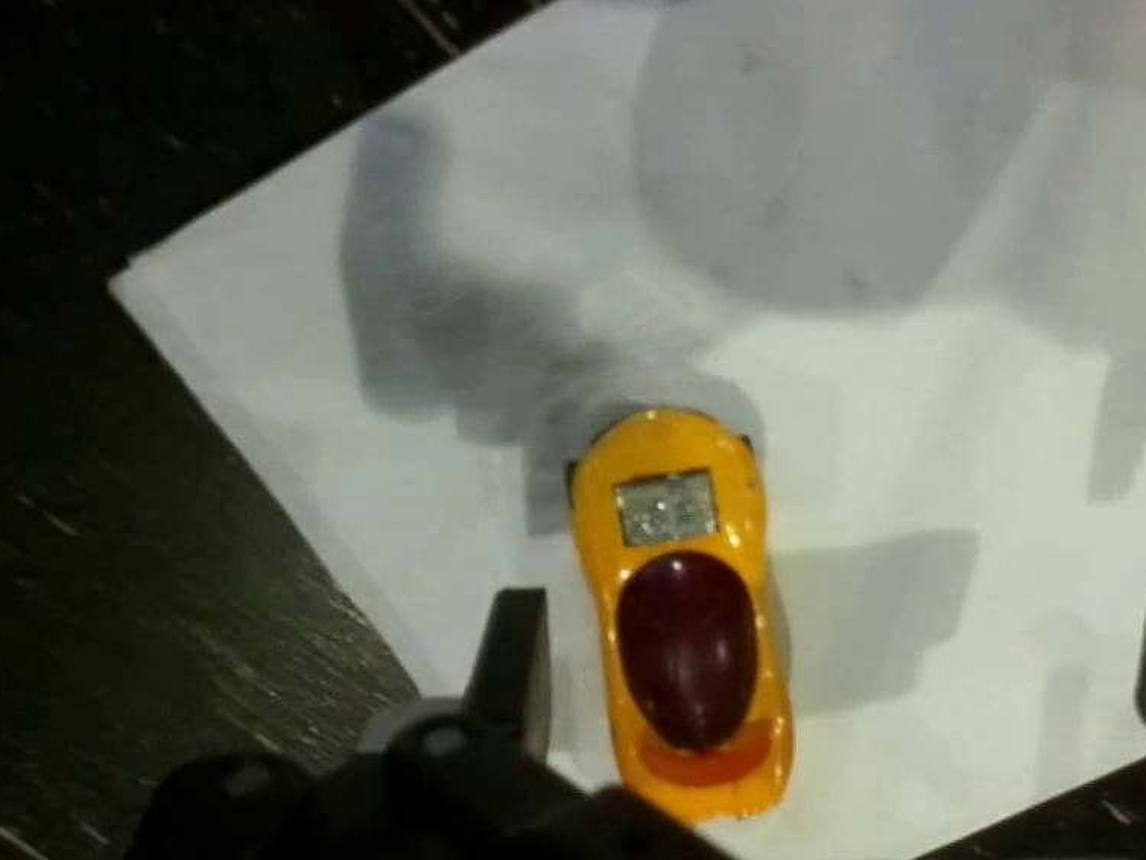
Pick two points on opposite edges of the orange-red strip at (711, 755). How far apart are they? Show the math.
Physical size ≈ 2.1 cm
Edges: (643, 761), (770, 750)
Size in pixels = √((770 − 643)² + (761 − 750)²) = 127 px
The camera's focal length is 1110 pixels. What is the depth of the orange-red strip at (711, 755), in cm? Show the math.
Distance = focal length × physical size / size in pixels = 1110 × 2.1 / 127 = 18.4 cm
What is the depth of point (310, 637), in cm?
19.0
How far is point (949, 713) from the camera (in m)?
0.207
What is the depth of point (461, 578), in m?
0.188
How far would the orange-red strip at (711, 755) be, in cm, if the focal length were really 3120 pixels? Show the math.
Distance = focal length × physical size / size in pixels = 3120 × 2.1 / 127 = 51.6 cm
